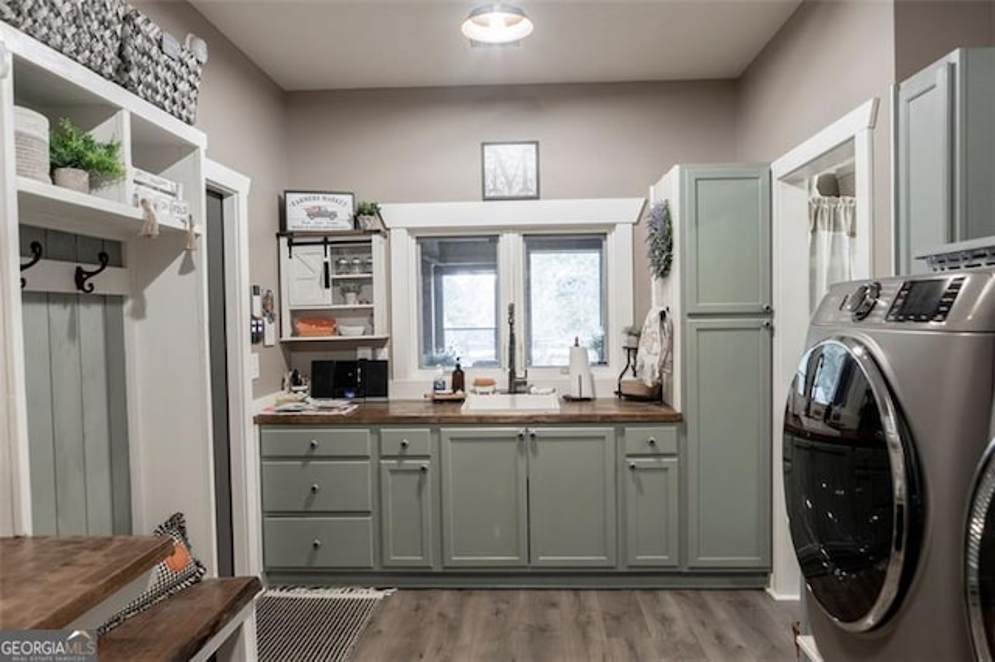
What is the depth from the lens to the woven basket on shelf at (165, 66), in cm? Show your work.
Edge pixels: (130, 7), (193, 124)
Actual span across the line of sight ≈ 39.6 cm
Span in pixels = √((193 - 130)² + (124 - 7)²) = 133 px
Focal length ≈ 600 px
Depth = focal length · actual span / span in pixels = 600 · 39.6 / 133 = 178.6 cm
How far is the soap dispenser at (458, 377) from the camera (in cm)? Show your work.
Edge pixels: (458, 357), (458, 392)
Actual span across the line of sight ≈ 20.8 cm
Span in pixels = 392 - 357 = 35 px
Depth = focal length · actual span / span in pixels = 600 · 20.8 / 35 = 356.6 cm
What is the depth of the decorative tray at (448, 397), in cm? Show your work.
Edge pixels: (425, 396), (466, 396)
Actual span across the line of sight ≈ 23.3 cm
Span in pixels = 466 - 425 = 41 px
Depth = focal length · actual span / span in pixels = 600 · 23.3 / 41 = 341.0 cm
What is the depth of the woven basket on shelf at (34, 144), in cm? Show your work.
Edge pixels: (31, 109), (33, 179)
Actual span across the line of sight ≈ 15.5 cm
Span in pixels = √((33 - 31)² + (179 - 109)²) = 70 px
Depth = focal length · actual span / span in pixels = 600 · 15.5 / 70 = 132.9 cm
